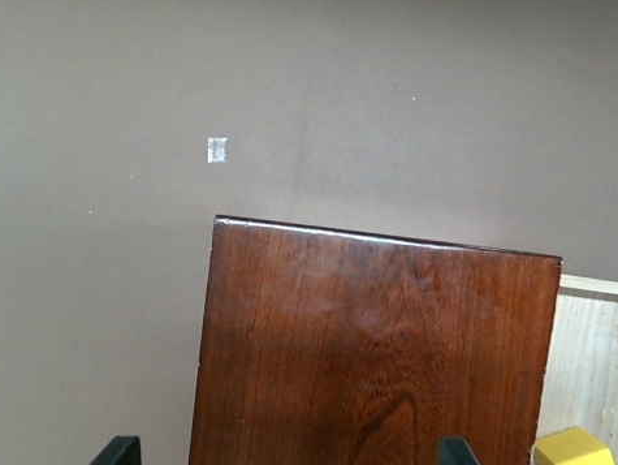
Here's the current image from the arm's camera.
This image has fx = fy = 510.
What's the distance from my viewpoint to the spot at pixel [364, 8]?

~57.5 cm

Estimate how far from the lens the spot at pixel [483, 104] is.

~56.8 cm

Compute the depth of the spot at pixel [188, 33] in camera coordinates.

~58.6 cm

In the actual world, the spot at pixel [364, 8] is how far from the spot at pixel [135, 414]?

~53.7 cm

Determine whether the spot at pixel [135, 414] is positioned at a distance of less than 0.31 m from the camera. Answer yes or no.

no

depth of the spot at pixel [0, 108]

~60.0 cm

